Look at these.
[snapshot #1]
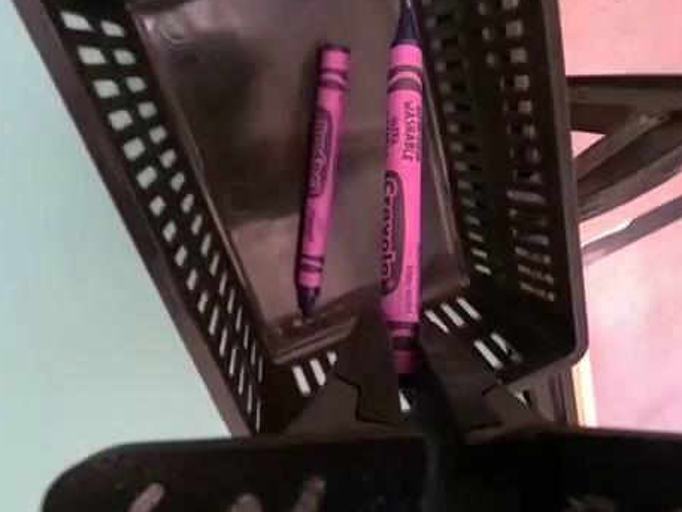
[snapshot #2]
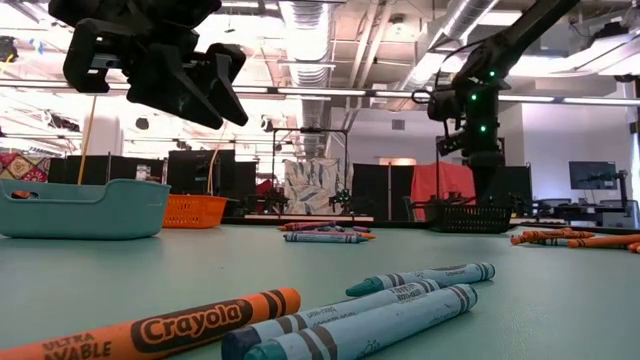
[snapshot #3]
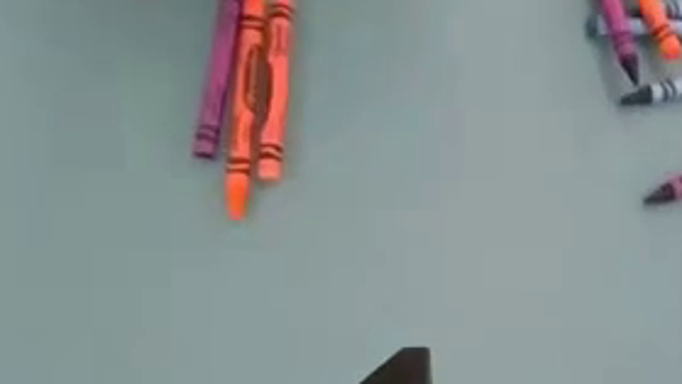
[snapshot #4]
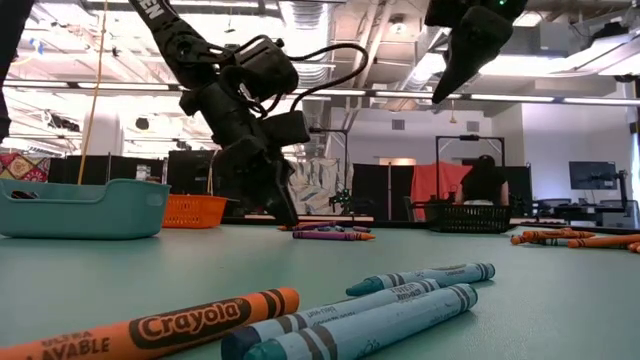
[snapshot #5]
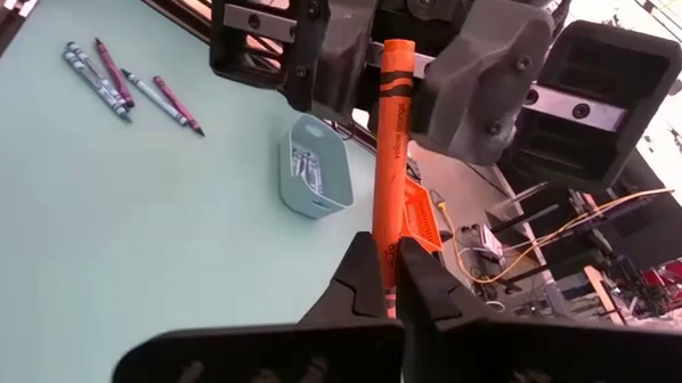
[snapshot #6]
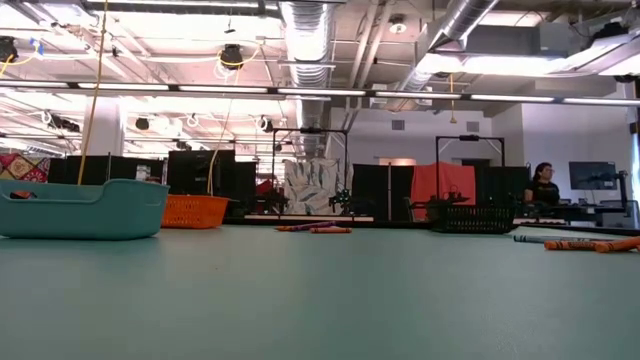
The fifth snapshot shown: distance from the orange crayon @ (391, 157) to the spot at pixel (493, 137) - 7 centimetres
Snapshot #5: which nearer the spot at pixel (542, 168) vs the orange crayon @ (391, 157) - the orange crayon @ (391, 157)
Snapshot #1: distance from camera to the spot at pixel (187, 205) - 14 centimetres
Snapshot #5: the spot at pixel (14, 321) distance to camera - 26 centimetres
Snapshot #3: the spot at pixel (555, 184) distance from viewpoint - 33 centimetres
